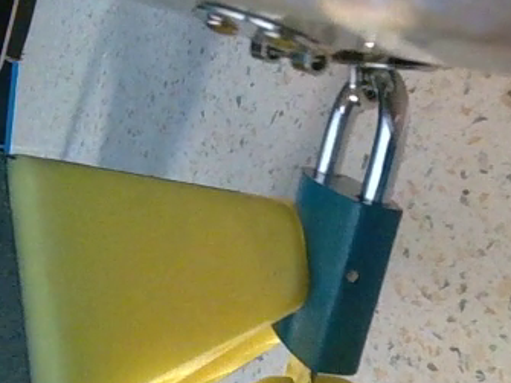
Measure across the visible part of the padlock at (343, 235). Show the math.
Actual span: about 4.4 cm
Edges: (322, 372), (370, 69)
Span in pixels = sqrt((370 - 322)^2 + (372 - 69)^2) = 307 px
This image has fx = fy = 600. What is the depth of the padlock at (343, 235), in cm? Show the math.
Distance from the camera = focal length * actual span / span in pixels = 600 * 4.4 / 307 = 8.6 cm
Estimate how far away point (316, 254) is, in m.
0.089
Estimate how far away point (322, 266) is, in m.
0.088
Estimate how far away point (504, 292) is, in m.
0.130
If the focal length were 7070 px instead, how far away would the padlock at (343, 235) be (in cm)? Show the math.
Distance from the camera = focal length * actual span / span in pixels = 7070 * 4.4 / 307 = 101.3 cm
